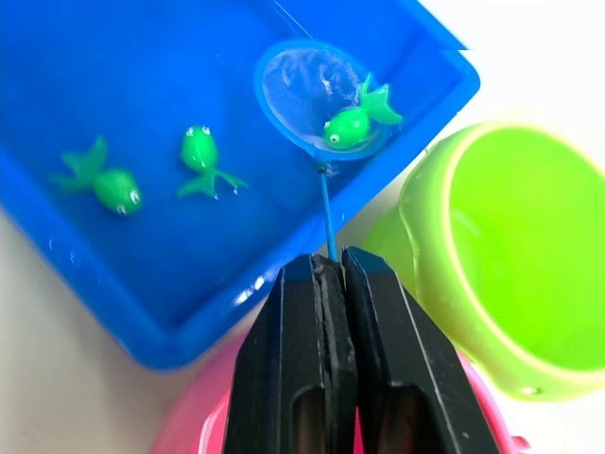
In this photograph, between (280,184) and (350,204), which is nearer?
(350,204)

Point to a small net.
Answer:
(316, 99)

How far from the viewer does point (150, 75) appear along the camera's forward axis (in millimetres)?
206

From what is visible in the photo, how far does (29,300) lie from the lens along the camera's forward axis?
0.158 metres

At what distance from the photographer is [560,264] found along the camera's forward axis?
0.179 m

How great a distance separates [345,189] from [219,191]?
74mm

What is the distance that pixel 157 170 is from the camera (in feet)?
0.618

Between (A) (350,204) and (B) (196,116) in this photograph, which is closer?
(A) (350,204)

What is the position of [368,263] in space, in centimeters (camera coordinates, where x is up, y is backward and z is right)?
(-0.8, -7.8, 1.4)

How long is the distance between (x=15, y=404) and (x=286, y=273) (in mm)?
149

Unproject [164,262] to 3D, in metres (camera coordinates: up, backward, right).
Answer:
(-0.018, -0.176, -0.066)

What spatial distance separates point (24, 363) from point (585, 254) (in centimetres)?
25.4

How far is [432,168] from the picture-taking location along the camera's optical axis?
14.7 cm

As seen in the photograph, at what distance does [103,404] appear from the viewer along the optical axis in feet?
0.507

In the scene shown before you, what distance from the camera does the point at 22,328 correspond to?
15.6 cm

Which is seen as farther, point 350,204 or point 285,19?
point 285,19

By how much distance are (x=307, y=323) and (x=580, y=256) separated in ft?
0.555

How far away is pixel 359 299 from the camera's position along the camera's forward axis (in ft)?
0.232
